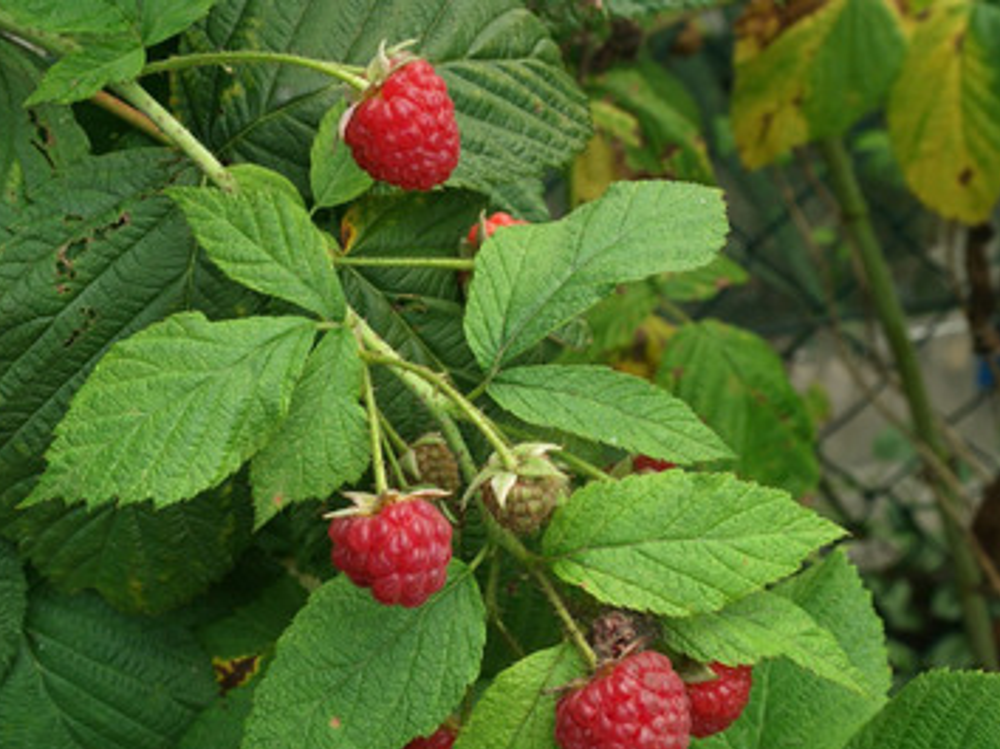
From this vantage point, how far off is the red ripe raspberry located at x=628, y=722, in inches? 11.6 in
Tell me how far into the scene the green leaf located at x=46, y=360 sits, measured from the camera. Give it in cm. 34.5 cm
